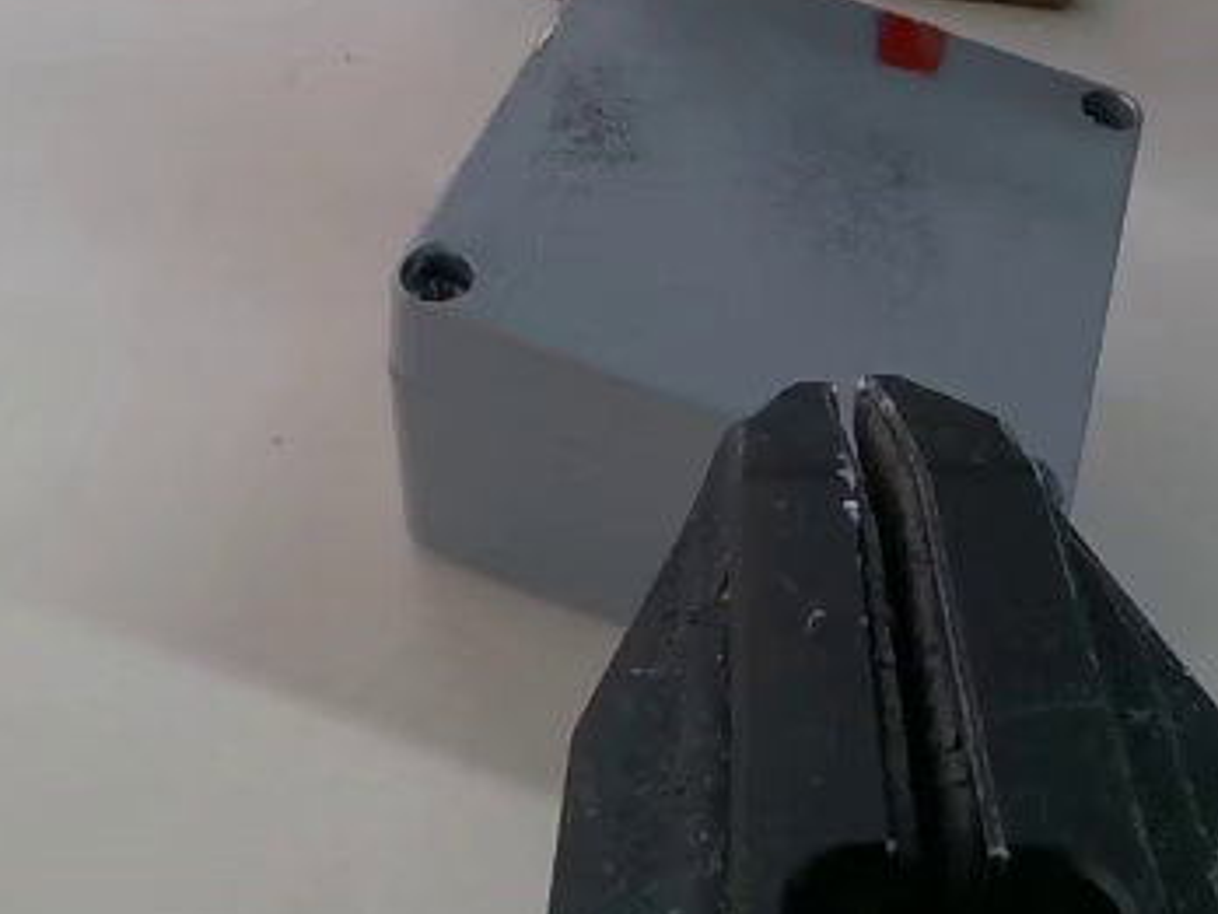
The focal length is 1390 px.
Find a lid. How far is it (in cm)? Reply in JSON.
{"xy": [824, 148], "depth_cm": 15.3}
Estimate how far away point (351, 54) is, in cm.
21.6
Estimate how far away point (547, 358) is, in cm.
13.1
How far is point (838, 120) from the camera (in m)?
0.156
